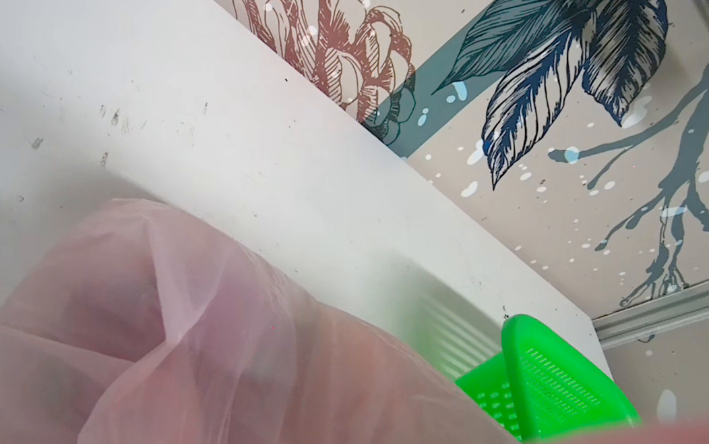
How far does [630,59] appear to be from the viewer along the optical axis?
0.578 m

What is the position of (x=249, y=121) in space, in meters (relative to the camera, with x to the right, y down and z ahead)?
(-0.100, -0.087, 0.410)

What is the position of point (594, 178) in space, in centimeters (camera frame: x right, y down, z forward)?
(32.7, -5.8, 70.9)

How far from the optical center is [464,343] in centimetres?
52.7

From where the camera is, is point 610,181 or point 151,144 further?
point 610,181

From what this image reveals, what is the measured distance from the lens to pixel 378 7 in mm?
503

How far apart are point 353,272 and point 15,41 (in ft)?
1.026

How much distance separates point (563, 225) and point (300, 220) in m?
0.519

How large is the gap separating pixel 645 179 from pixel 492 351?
0.343 m

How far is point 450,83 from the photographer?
58.0 centimetres

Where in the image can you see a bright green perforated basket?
(543, 386)

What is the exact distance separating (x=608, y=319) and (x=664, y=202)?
0.283 metres

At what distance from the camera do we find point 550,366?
17.73 inches

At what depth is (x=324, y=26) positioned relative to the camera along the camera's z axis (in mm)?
510

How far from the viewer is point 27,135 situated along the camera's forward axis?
240 mm

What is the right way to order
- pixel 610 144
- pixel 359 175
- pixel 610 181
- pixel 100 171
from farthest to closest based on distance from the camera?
pixel 610 181 > pixel 610 144 > pixel 359 175 > pixel 100 171

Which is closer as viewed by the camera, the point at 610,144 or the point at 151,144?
the point at 151,144

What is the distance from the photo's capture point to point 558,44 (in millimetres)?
557
